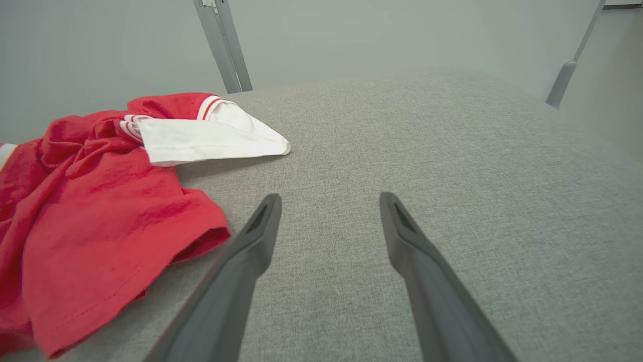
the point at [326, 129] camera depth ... 273 millimetres
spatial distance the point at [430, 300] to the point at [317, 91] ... 347 millimetres
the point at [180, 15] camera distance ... 577 millimetres
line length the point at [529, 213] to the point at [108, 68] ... 911 millimetres
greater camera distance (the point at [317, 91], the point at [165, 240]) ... The point at [317, 91]
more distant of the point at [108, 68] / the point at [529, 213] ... The point at [108, 68]
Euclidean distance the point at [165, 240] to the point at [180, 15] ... 651 millimetres
